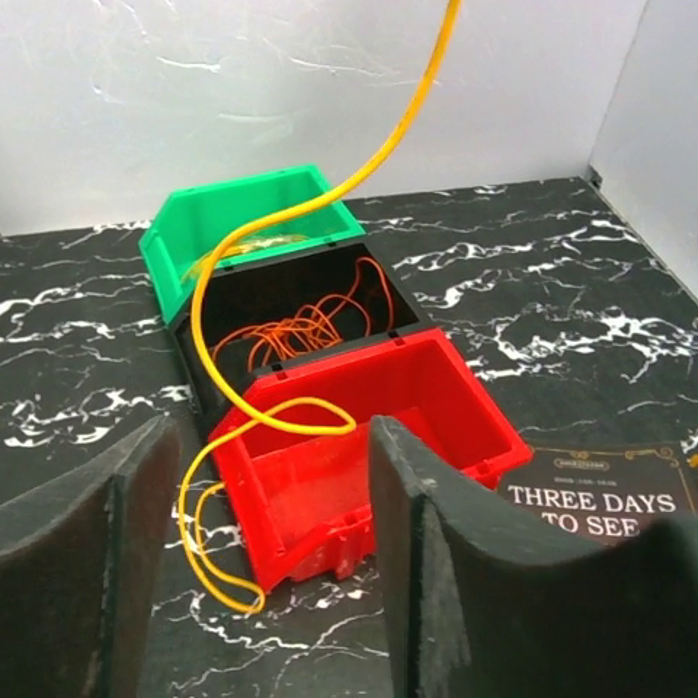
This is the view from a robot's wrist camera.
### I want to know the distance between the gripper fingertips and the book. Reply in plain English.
The book lies roughly 37.9 centimeters from the fingertips.

